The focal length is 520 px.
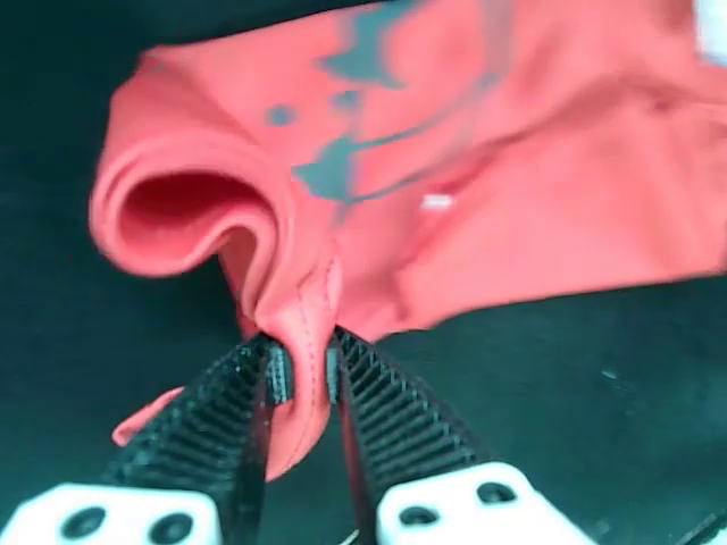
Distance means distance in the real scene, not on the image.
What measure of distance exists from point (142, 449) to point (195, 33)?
0.149 m

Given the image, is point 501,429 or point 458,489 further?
point 501,429

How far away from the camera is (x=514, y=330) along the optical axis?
0.755ft

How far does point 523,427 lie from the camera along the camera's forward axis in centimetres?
24.6

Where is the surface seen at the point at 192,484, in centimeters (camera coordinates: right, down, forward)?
(-2.4, 3.3, 7.9)

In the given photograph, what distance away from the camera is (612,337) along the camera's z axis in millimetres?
233

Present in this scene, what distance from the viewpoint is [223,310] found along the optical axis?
21.8 cm

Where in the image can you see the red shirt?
(478, 182)

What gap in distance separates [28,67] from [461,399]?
0.220 meters

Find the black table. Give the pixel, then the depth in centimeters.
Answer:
(591,396), 24.2 centimeters

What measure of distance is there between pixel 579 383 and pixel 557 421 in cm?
2.2

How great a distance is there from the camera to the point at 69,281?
0.693 ft

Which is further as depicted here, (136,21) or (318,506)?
(318,506)

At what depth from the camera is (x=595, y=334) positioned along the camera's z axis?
23.2 centimetres

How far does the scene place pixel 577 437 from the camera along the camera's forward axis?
249 mm

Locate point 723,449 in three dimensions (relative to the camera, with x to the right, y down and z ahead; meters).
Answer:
(0.179, 0.088, 0.248)

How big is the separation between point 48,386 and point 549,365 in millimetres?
225

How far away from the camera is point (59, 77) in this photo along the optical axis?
186mm

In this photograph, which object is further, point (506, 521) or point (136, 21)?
point (136, 21)
